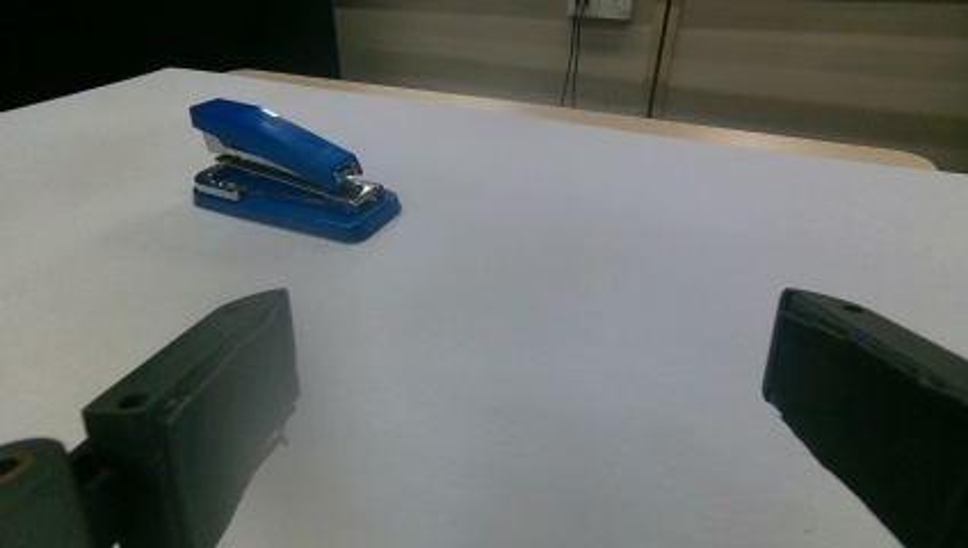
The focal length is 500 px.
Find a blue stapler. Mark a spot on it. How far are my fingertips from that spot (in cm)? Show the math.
Where the fingertips would meet: pixel (522, 302), depth ~ 11.2 cm
Blue stapler: pixel (279, 181), depth ~ 29.2 cm
Forward = object depth - fingertip depth = 29.2 - 11.2 = 18.0 cm
Right of the fingertips ~ -12.9 cm
Down from the fingertips ~ -6.1 cm
Distance = sqrt(forward**2 + right**2 + down**2) = sqrt(18.0**2 + (-12.9)**2 + (-6.1)**2) = 23.0 cm
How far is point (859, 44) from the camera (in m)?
1.19
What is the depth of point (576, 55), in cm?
142.6
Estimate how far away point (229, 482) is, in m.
0.07
